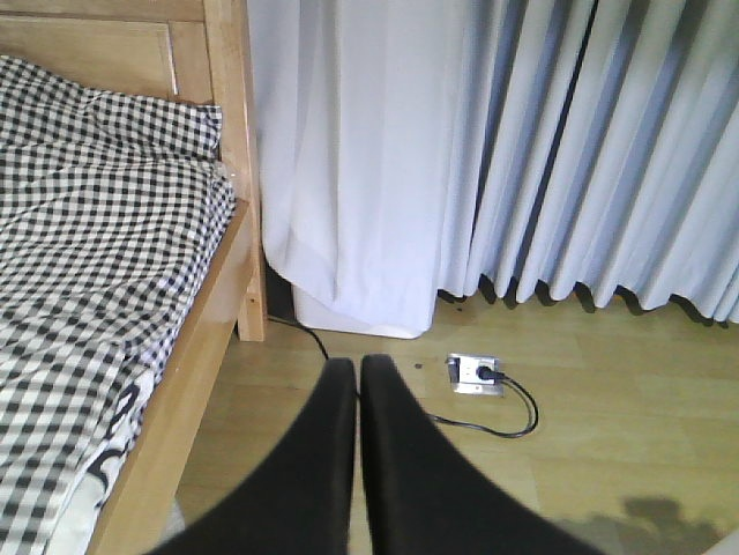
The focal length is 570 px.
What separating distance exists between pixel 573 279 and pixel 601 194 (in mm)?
257

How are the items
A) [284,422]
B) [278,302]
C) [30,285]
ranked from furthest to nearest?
1. [278,302]
2. [284,422]
3. [30,285]

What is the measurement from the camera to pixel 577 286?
5.468 feet

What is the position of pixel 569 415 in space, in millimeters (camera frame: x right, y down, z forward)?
(474, 362, 1291)

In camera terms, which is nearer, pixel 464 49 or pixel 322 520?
pixel 322 520

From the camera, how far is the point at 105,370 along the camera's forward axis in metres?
0.602

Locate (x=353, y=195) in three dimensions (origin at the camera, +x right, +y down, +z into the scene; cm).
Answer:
(-0.8, -12.2, 121.0)

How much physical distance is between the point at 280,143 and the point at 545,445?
0.849m

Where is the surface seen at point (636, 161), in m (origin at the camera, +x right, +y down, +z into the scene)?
(0.652, -0.216, 1.351)

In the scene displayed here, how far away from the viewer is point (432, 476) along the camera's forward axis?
75 mm

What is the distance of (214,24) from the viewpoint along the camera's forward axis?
996 millimetres

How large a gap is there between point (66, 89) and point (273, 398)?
74.7 centimetres

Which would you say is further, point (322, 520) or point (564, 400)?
point (564, 400)

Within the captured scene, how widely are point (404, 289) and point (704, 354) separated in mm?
798

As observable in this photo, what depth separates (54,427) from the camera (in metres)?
0.533

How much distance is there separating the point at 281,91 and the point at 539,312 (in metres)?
0.913

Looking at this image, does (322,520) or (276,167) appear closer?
(322,520)

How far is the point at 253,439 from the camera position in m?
1.193

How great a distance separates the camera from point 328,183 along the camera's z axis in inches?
47.86

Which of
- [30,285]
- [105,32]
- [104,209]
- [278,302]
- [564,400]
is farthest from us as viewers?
[278,302]

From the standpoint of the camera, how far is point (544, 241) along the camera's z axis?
1.430 metres

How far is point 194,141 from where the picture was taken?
106.9cm

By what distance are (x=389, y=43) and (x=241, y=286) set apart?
0.563 m
